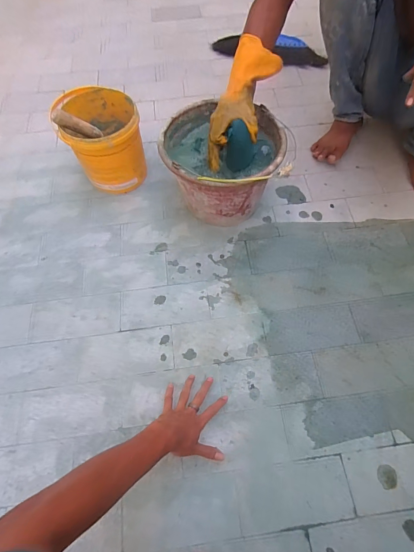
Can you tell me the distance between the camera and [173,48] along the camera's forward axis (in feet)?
4.449

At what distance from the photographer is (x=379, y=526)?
54.3 cm

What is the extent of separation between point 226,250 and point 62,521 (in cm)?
63.5

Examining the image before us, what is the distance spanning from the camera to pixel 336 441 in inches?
24.07

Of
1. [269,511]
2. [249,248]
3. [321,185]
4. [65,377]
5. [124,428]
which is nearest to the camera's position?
[269,511]

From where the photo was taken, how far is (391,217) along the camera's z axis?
88.0cm

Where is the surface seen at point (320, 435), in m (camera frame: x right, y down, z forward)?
(0.218, 0.306, 0.617)

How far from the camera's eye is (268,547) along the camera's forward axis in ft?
1.759

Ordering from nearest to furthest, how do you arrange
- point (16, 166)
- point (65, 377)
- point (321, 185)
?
point (65, 377)
point (321, 185)
point (16, 166)

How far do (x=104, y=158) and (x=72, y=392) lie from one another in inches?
21.61

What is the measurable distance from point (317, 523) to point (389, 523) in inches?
4.92

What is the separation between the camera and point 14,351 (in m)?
0.744

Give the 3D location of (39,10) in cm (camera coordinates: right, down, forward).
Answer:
(-73.5, -116.6, 156.7)

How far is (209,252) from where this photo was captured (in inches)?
33.12

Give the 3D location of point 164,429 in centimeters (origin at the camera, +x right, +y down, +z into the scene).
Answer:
(-6.5, 23.6, 50.5)

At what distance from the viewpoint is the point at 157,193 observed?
95.8cm

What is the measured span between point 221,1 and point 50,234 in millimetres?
1329

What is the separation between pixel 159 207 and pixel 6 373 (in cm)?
53.6

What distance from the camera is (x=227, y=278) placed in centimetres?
80.4

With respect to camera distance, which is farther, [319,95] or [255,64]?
[319,95]

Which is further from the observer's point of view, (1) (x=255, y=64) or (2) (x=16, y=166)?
(2) (x=16, y=166)

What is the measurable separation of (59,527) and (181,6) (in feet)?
6.093
